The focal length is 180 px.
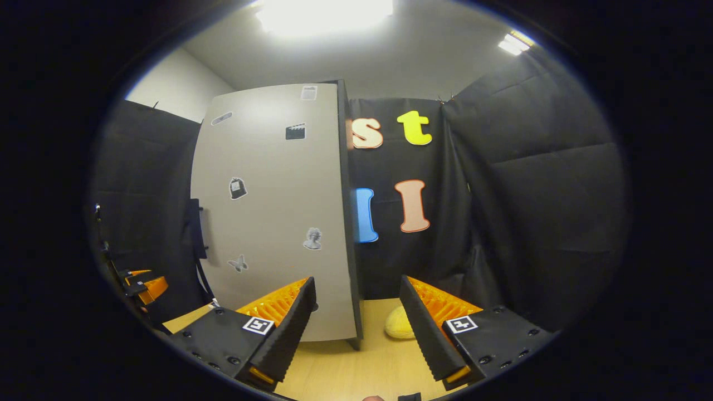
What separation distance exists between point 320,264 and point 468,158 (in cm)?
92.9

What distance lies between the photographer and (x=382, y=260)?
87.2 centimetres

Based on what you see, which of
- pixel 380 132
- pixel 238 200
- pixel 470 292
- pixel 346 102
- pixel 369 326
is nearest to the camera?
pixel 238 200

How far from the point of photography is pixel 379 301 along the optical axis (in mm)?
713

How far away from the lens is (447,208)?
89.0cm

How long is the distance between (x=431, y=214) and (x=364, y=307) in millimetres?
636

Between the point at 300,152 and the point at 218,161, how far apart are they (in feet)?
0.681

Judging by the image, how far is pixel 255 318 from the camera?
6.3 centimetres

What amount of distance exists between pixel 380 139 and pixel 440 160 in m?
0.381

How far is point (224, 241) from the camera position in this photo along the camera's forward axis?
1.009ft

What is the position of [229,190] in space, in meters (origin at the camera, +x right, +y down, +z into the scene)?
(-0.280, -0.034, 0.314)

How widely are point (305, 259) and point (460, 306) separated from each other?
1.031 feet

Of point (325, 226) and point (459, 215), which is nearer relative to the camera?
point (325, 226)

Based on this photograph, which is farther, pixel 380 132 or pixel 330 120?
pixel 380 132

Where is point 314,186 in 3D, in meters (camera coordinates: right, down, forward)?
(-0.086, -0.040, 0.350)

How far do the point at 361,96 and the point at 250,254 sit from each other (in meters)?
1.298

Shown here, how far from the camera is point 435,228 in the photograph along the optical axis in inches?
35.44

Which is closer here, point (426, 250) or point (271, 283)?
point (271, 283)

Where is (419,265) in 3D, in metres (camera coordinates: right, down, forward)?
(0.343, 0.383, 0.876)

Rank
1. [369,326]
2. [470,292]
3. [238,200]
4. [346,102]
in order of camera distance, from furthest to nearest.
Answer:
[470,292], [369,326], [346,102], [238,200]

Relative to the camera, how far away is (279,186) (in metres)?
0.337

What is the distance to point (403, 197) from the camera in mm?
914

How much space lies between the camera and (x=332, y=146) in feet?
1.175
